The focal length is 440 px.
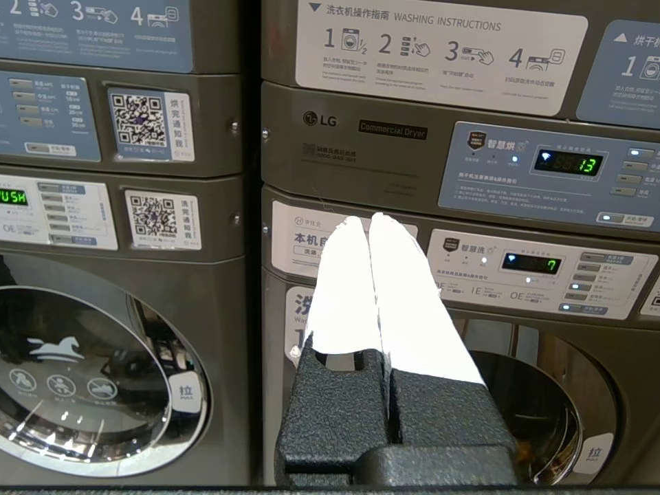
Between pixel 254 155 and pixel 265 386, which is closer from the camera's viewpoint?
pixel 254 155

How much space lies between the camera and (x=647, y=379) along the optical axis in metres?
0.681

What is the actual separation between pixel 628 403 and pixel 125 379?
85.1 centimetres

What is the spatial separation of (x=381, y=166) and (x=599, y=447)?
0.634m

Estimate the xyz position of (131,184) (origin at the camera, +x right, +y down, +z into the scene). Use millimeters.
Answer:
(-266, -85, 601)

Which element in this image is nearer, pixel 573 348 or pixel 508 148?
pixel 508 148

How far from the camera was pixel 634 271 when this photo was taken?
57.5 cm

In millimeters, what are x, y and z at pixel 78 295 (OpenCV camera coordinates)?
(-400, 77, 710)

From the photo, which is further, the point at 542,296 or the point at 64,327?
the point at 64,327

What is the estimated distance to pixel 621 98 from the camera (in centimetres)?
46.3

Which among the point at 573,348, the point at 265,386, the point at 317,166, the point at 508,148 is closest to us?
the point at 508,148

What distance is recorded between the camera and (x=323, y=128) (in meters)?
0.522

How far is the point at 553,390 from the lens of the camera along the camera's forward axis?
2.326 ft

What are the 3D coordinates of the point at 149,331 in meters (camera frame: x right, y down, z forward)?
(-0.298, 0.137, 0.740)

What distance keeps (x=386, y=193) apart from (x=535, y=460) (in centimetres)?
61.8

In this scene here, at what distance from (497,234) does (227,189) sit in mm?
360

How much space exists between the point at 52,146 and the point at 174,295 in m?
0.268

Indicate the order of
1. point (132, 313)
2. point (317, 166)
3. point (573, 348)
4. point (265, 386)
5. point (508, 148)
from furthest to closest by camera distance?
point (265, 386)
point (132, 313)
point (573, 348)
point (317, 166)
point (508, 148)

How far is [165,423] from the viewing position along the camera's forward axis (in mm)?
852

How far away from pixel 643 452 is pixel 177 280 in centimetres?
86.1

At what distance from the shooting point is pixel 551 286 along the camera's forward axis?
588mm

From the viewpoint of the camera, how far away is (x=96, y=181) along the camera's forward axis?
59.7 cm

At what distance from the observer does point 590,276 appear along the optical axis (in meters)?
0.578
